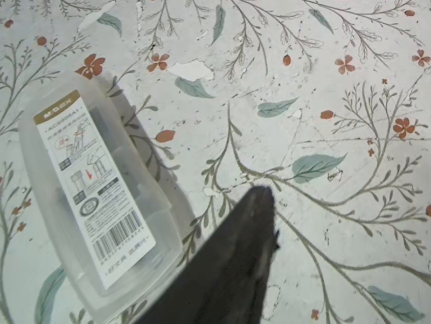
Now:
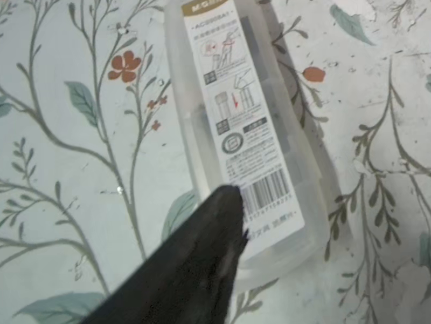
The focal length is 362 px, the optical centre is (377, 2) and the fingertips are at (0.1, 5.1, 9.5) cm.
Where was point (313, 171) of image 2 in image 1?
[164, 204]
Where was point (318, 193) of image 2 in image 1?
[169, 218]
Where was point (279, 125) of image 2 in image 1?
[129, 179]
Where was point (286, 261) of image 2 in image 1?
[146, 277]
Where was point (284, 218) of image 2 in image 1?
[138, 245]
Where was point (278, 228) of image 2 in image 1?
[134, 254]
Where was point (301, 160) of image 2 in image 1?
[152, 199]
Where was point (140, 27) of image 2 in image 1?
out of view
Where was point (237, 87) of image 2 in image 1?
[90, 163]
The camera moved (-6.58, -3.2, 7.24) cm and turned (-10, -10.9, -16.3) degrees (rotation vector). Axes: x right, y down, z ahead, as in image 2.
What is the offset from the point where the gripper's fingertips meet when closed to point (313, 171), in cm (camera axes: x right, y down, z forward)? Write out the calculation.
Same point in image 1: (164, 204)
Lens distortion: small
Without the rotation = (164, 204) rotated by (10, 10.9, 16.3) degrees = (226, 67)
Parallax in y = 67 - 171 = -104 px
Pixels from centre = 67 - 2 = 65 px
Depth = (focal length * move down - pixels from centre * move ahead) / parallax = (362 * (-3.2) - 65 * 7.24) / (-104) = (-1158.4 - 470.6) / (-104) = -1629 / (-104) = 15.7 cm
Right of the camera ~ -2.8 cm
Down from the camera ~ 6.8 cm
From the fingertips = (right, down, depth) - fingertips = (-2.8, 6.8, 15.7) - (0.1, 5.1, 9.5) = (-2.9, 1.7, 6.2) cm
Between the fingers? no
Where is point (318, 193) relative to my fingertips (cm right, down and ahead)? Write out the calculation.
Same point in image 1: (169, 218)
Lens distortion: small
Without the rotation = (169, 218) rotated by (10, 10.9, 16.3) degrees = (227, 79)
Parallax in y = 79 - 193 = -114 px
Pixels from centre = 79 - 2 = 77 px
Depth = (focal length * move down - pixels from centre * move ahead) / parallax = (362 * (-3.2) - 77 * 7.24) / (-114) = (-1158.4 - 557.48) / (-114) = -1715.88 / (-114) = 15.1 cm
Right of the camera ~ -2.5 cm
Down from the camera ~ 7.4 cm
From the fingertips = (right, down, depth) - fingertips = (-2.5, 7.4, 15.1) - (0.1, 5.1, 9.5) = (-2.6, 2.3, 5.6) cm
Between the fingers? no
